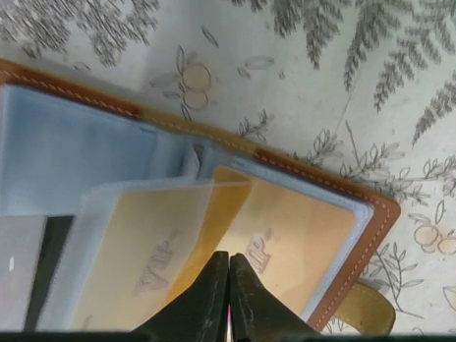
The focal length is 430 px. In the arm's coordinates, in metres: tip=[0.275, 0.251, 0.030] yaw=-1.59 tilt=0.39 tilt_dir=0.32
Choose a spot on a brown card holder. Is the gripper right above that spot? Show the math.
Brown card holder: at (353, 302)
Spot straight below the gripper: (234, 239)
Offset right in the picture ≈ 0.050 m
Offset up in the picture ≈ -0.034 m
Picture right, in the arm's axes = (cos(yaw), sin(yaw)) = (cos(-1.59), sin(-1.59)) = (-0.019, -1.000)
Picture up, in the arm's axes = (-sin(yaw), cos(yaw)) = (1.000, -0.019)
Move = offset right · picture right + offset up · picture up = 0.050 · (-0.019, -1.000) + (-0.034) · (1.000, -0.019) = (-0.035, -0.049) m
Goal = tip + move = (0.275, 0.251) + (-0.035, -0.049) = (0.240, 0.202) m
Distance to move = √((-0.035)² + (-0.049)²) = 0.060 m
Lined up (within 0.02 m)? 0.060 ≥ 0.02, so no
